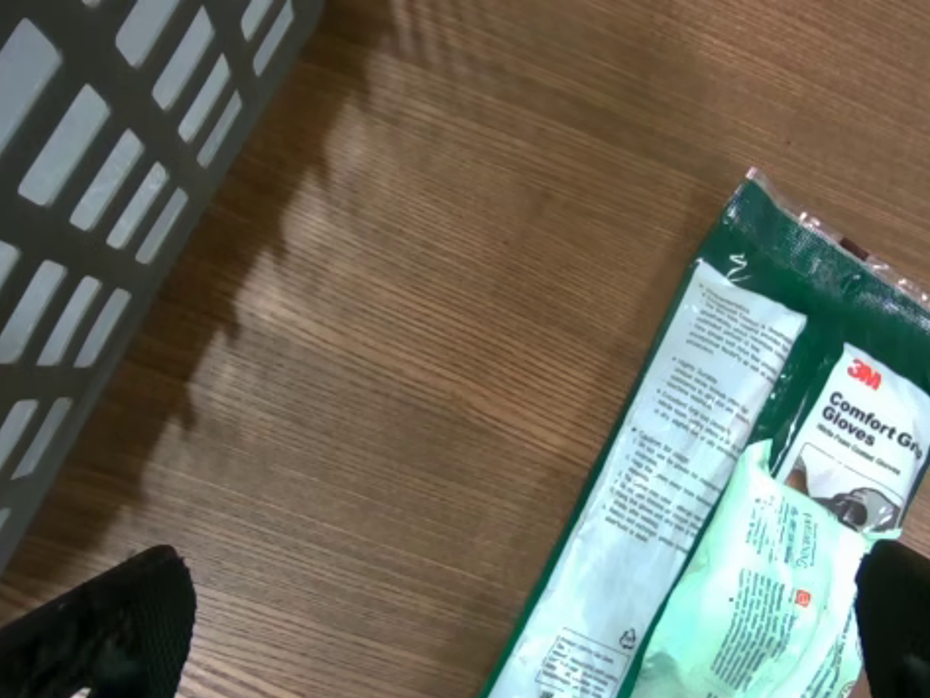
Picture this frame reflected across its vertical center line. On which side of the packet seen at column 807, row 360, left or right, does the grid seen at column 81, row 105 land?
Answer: Right.
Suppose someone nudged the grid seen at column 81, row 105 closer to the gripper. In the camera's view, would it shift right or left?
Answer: Right.
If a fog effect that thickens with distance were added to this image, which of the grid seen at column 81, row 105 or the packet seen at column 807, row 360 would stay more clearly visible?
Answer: The grid.
